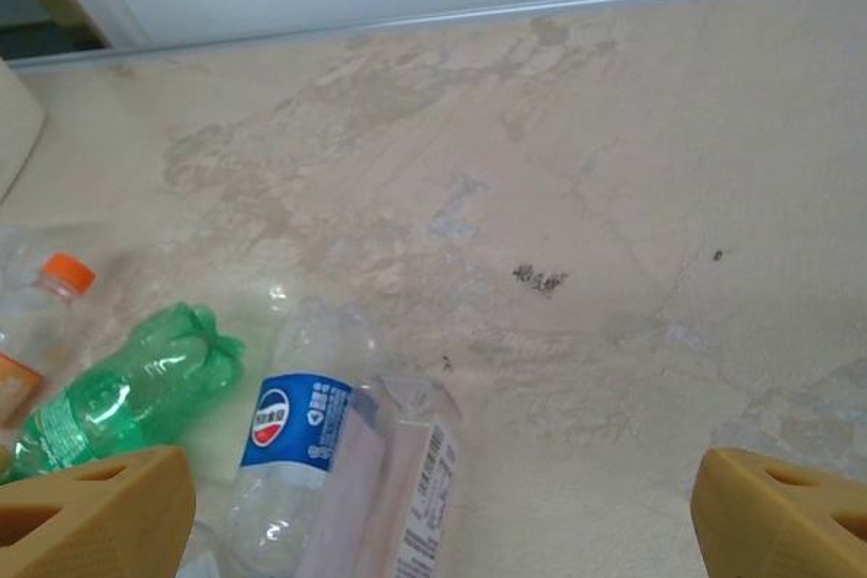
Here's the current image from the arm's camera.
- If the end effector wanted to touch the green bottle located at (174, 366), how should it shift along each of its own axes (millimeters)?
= left 139, down 106 and forward 170
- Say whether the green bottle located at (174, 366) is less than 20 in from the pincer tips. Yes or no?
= Yes
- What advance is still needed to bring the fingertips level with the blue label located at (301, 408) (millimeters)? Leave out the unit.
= 135
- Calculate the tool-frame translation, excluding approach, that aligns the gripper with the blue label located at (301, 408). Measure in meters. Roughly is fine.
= left 0.06 and down 0.10
